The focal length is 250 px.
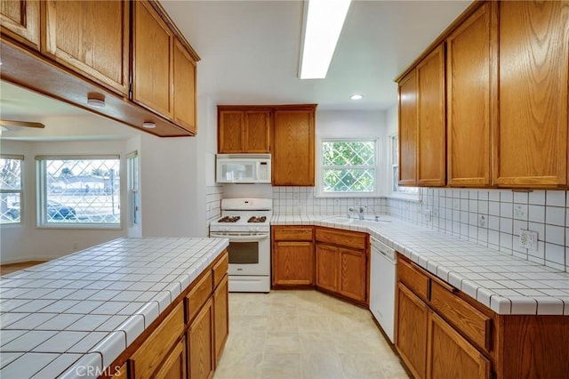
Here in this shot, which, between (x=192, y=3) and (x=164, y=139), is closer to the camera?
(x=192, y=3)

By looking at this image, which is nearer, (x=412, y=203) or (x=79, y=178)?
(x=412, y=203)

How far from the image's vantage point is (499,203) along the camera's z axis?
1.65 meters

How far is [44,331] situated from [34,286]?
48cm

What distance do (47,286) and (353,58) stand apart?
7.79ft

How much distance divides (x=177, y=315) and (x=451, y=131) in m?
1.95

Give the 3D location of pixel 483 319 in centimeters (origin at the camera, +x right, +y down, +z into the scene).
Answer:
(84, 55, 104)

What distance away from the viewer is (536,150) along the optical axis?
1075 mm

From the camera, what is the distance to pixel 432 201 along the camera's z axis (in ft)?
7.82

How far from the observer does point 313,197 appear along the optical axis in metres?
3.61

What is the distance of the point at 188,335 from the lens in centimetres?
123

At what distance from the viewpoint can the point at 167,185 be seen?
110 inches

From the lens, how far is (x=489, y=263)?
1385 mm

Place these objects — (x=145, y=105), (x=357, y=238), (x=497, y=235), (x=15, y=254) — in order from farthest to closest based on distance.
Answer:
1. (x=15, y=254)
2. (x=357, y=238)
3. (x=497, y=235)
4. (x=145, y=105)

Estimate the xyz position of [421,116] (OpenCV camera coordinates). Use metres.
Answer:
(1.12, -0.60, 2.01)

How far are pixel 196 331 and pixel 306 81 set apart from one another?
2298mm

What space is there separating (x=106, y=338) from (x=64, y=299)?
1.35 ft

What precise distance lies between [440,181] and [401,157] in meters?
0.72

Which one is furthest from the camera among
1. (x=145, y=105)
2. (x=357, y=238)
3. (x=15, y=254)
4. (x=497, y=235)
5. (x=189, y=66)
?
(x=15, y=254)

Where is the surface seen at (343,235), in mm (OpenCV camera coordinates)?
(666, 515, 2773)

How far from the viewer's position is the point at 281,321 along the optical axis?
243 centimetres

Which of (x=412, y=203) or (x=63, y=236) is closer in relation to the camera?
(x=412, y=203)

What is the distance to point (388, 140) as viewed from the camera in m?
3.49
